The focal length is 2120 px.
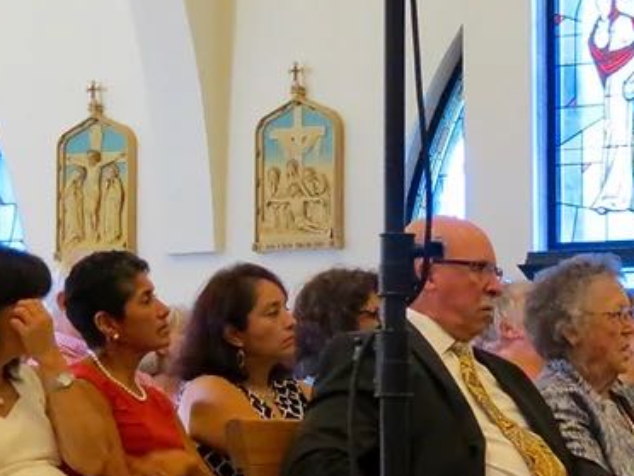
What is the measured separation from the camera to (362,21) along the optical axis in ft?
43.7

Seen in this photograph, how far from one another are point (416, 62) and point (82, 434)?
6.44ft

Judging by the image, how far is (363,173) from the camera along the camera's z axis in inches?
523

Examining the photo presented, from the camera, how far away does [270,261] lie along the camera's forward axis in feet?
44.5

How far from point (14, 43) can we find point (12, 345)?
9370 millimetres

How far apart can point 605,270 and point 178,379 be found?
133cm

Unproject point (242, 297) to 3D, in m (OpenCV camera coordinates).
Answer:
(-0.21, 0.17, 6.09)

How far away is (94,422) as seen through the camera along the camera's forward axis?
219 inches

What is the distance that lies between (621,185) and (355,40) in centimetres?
190

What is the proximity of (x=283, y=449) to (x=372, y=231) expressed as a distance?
27.2 ft

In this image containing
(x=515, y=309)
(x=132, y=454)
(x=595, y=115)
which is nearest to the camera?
(x=132, y=454)

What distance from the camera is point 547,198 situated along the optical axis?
13075 mm

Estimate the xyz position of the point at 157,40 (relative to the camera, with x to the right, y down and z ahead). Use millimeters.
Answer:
(-1028, -1276, 13658)

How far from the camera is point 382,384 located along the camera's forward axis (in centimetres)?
384

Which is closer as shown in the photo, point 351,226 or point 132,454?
point 132,454

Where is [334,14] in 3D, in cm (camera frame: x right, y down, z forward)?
(11, -142, 1343)

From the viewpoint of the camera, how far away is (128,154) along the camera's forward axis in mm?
14070

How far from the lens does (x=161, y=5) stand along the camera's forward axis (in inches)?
534

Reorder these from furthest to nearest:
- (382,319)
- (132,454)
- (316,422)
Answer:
(132,454), (316,422), (382,319)

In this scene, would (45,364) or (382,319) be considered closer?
(382,319)

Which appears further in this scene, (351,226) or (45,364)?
(351,226)

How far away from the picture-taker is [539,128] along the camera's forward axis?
42.8 ft

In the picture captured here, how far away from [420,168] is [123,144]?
993cm
